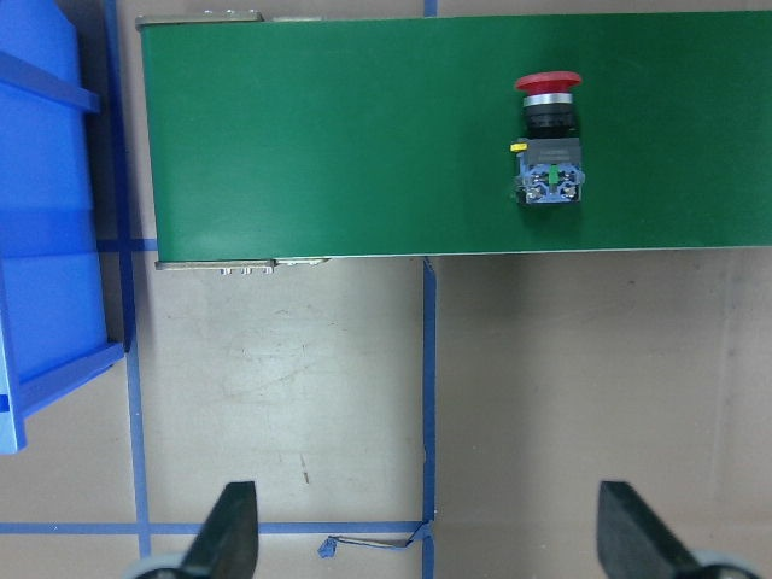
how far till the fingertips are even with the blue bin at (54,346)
roughly 21.1 centimetres
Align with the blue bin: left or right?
left
